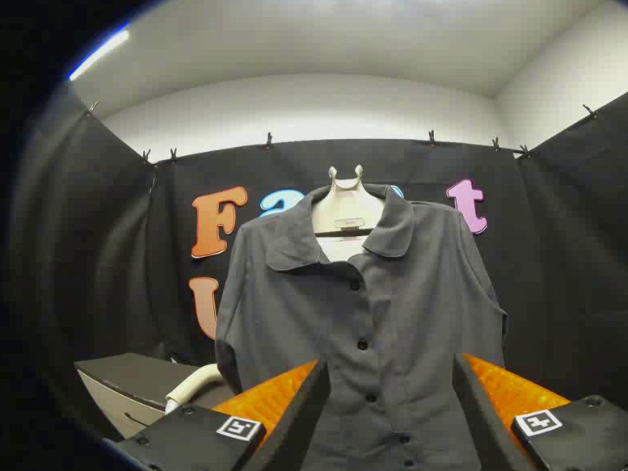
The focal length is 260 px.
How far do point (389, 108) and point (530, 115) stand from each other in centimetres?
105.0

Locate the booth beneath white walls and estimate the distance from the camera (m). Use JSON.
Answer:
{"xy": [303, 105], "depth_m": 1.630}

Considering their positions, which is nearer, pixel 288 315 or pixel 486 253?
pixel 288 315

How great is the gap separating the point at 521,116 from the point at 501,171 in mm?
919

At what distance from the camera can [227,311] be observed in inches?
13.66

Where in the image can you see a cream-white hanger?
[347, 203]

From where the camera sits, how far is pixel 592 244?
23.73 inches

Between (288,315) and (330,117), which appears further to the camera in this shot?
(330,117)

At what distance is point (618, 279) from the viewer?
44.7 cm

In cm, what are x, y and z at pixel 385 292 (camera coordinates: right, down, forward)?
(9.7, 9.2, 35.2)

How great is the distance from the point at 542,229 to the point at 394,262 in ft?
3.464

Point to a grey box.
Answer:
[131,384]

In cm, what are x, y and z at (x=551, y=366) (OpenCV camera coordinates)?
(97.8, 66.3, 65.6)

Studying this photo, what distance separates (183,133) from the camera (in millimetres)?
1604

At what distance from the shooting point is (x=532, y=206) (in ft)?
3.168

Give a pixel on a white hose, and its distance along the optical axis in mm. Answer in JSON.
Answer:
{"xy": [191, 387], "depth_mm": 412}

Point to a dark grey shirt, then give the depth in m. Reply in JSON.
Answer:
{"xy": [360, 332], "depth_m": 0.335}

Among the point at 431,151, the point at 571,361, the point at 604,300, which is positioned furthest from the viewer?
the point at 431,151

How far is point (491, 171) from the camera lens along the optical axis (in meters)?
1.053

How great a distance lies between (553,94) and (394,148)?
1322 mm

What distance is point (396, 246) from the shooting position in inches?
14.71

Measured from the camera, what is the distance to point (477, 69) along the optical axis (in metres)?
1.442
